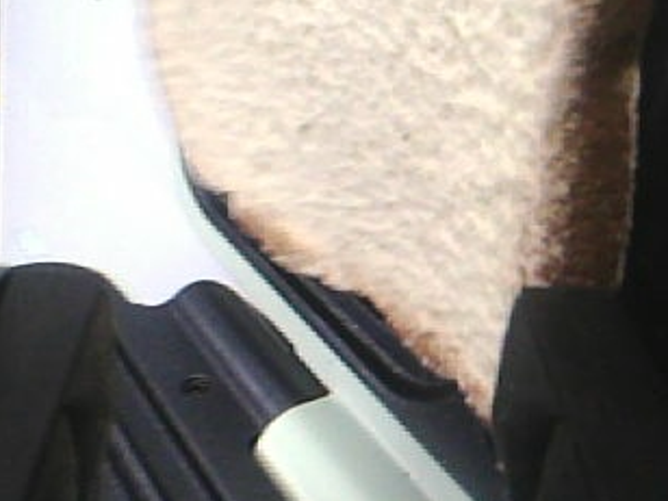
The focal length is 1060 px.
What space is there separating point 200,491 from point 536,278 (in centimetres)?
9.7

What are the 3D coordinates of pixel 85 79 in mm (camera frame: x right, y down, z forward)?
(-120, -83, 507)

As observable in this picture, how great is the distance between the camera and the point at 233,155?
213mm

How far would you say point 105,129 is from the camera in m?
0.49

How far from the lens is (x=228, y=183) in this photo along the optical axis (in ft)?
0.71

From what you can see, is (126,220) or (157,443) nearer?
(157,443)

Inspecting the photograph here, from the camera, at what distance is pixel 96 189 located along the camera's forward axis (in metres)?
0.51

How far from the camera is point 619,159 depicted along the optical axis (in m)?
0.14

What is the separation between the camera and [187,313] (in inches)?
9.84

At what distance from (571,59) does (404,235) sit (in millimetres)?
45

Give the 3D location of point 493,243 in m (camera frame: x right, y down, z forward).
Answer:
(0.022, -0.001, 0.151)

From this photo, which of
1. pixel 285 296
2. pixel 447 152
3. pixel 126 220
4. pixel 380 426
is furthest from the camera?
pixel 126 220

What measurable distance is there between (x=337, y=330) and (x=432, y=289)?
0.205 feet

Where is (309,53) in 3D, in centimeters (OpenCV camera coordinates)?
(-0.4, -3.4, 18.3)

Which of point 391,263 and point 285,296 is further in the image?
point 285,296

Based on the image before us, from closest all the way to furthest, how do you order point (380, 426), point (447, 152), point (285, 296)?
point (447, 152) < point (380, 426) < point (285, 296)

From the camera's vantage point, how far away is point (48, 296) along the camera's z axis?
11.1cm

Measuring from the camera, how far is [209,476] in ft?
0.71

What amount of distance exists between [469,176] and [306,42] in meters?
0.05

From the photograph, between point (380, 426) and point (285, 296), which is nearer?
point (380, 426)

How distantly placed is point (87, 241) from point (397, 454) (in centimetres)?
35.2

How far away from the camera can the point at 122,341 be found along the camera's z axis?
0.805ft
